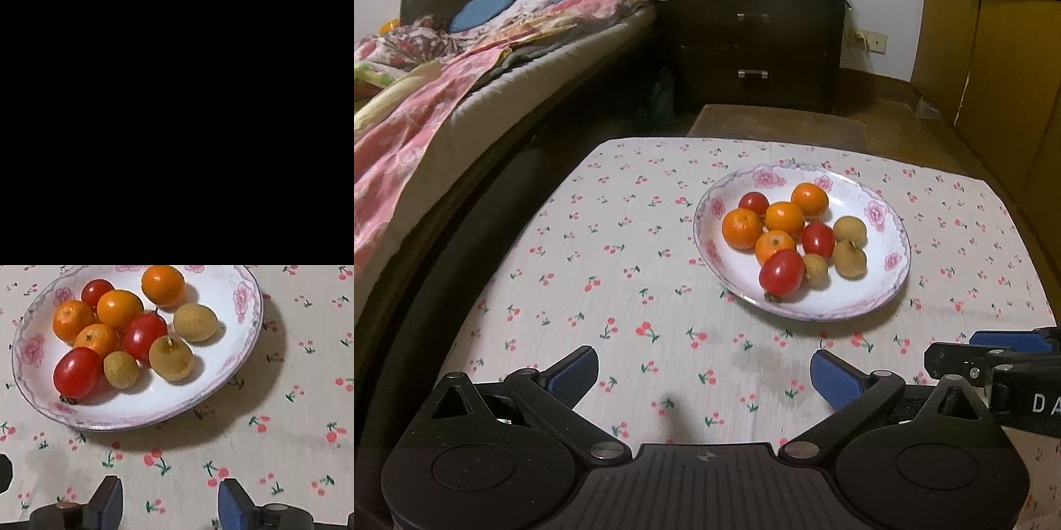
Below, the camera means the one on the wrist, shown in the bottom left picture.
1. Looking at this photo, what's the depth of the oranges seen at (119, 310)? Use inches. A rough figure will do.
12 inches.
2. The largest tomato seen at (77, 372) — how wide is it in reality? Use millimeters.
36 millimeters.
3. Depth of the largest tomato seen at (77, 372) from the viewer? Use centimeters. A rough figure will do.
26 centimeters.
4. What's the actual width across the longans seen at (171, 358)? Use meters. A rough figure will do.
0.03 meters.
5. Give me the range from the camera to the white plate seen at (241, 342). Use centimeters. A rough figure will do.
25 centimeters.
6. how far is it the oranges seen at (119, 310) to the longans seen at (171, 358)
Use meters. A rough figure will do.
0.06 meters.
